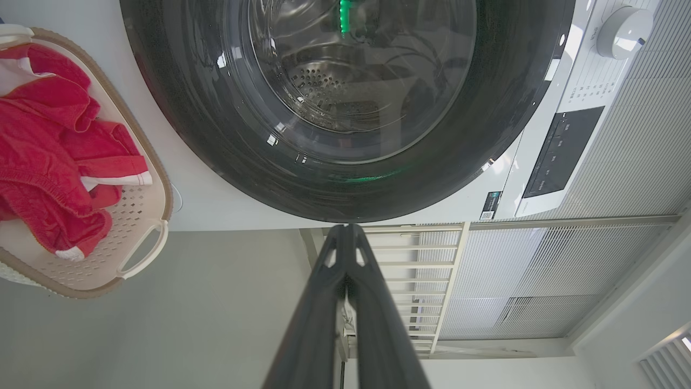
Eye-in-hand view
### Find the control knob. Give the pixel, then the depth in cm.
623,24, 28.1 centimeters

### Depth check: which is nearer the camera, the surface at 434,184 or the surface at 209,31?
the surface at 209,31

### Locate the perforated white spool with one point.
I don't see any perforated white spool in this image.

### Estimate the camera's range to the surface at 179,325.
65.2 centimeters

